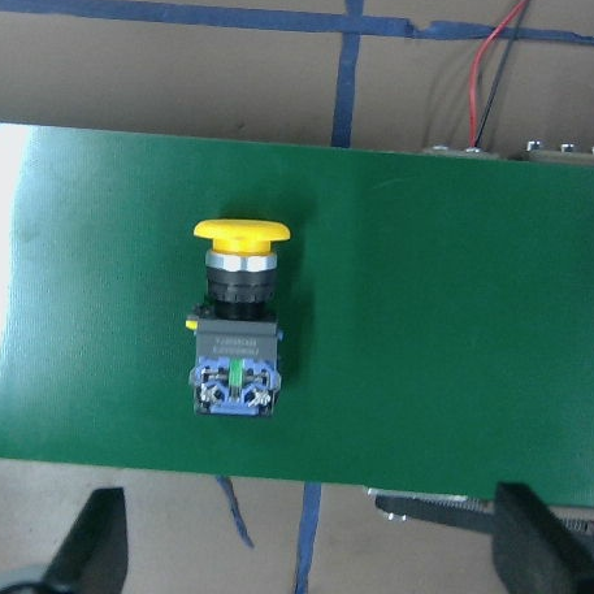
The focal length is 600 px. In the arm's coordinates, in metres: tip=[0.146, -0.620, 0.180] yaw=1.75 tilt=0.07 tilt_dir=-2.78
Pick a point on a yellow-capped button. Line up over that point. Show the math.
Yellow-capped button: at (242, 237)
Spot straight below the gripper: (292, 399)
Offset right in the image ≈ -0.019 m
Offset up in the image ≈ 0.073 m
Image right, in the arm's axes = (cos(yaw), sin(yaw)) = (cos(1.75), sin(1.75)) = (-0.178, 0.984)
Image up, in the arm's axes = (-sin(yaw), cos(yaw)) = (-0.984, -0.178)
Move = offset right × image right + offset up × image up = -0.019 × (-0.178, 0.984) + 0.073 × (-0.984, -0.178) = (-0.068, -0.032) m
New position = tip + move = (0.146, -0.620) + (-0.068, -0.032) = (0.078, -0.652) m
Distance to move = √((-0.068)² + (-0.032)²) = 0.075 m
Lined up already (within 0.02 m)? 0.075 ≥ 0.02, so no
